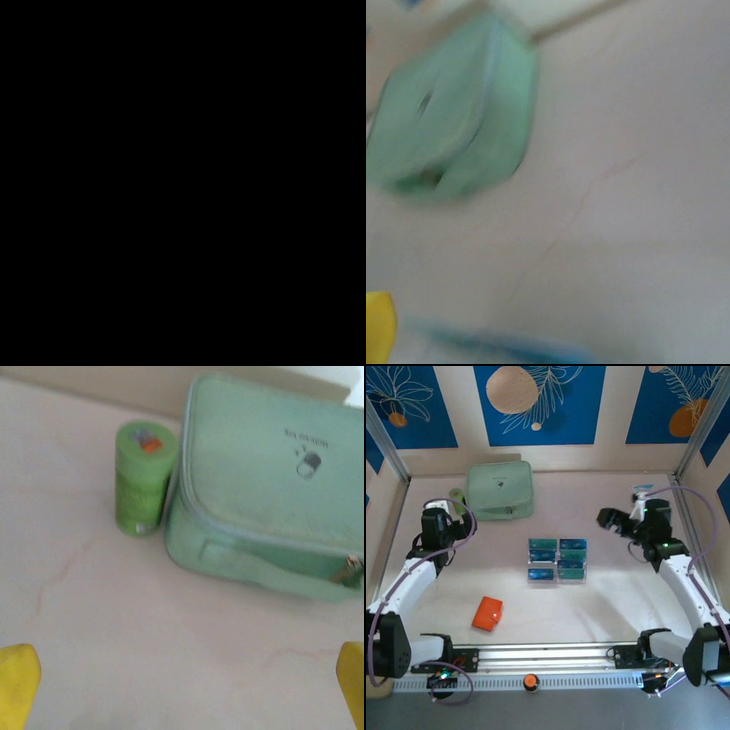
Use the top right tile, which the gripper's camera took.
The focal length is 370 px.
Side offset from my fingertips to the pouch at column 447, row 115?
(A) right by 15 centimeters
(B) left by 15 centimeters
B
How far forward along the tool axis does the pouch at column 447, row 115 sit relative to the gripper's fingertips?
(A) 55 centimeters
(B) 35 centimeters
B
